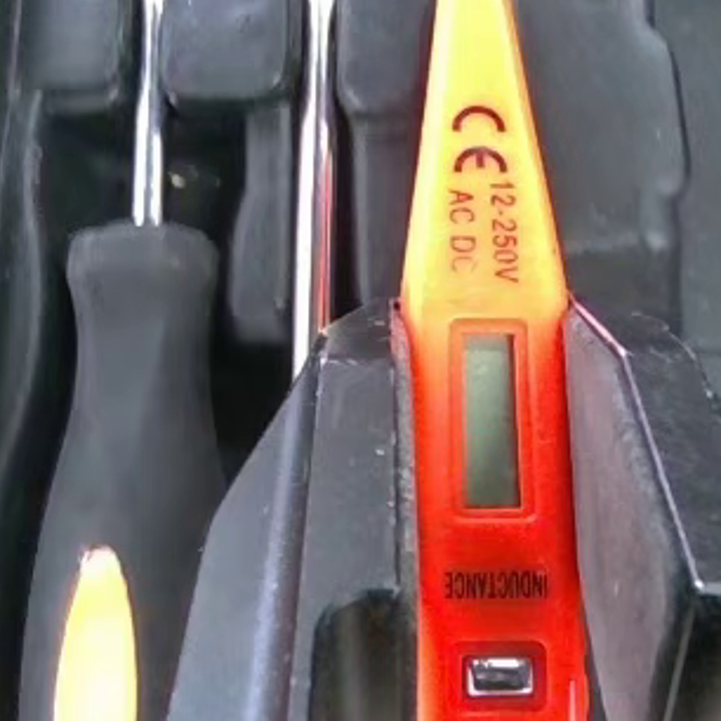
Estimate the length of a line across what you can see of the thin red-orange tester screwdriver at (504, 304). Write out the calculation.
Physical span ≈ 1.7 cm
Edges: (399, 310), (569, 301)
Apparent span = √((569 - 399)² + (310 - 301)²) = 170 px
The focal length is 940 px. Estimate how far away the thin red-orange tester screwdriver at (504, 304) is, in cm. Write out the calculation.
Depth = focal length × physical span / apparent span = 940 × 1.7 / 170 = 9.4 cm
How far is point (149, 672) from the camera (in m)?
0.101
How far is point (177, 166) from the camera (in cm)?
12.9
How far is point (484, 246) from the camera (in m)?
0.096
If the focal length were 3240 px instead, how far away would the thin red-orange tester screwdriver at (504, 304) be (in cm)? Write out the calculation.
Depth = focal length × physical span / apparent span = 3240 × 1.7 / 170 = 32.4 cm
